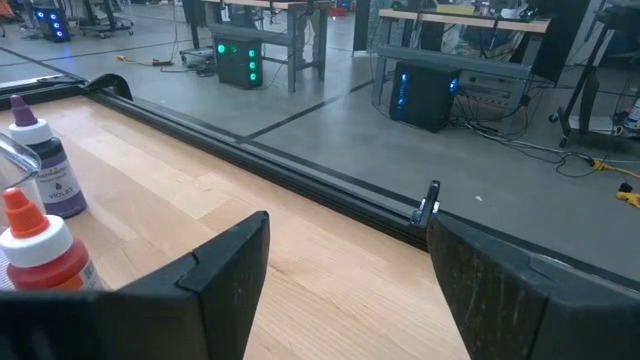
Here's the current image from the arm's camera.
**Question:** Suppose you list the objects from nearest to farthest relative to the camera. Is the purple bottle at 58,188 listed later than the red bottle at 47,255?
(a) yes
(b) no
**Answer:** a

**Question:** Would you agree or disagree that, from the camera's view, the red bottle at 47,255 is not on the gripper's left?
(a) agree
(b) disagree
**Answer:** b

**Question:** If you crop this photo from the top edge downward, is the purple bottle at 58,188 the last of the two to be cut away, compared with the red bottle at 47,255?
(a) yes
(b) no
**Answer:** b

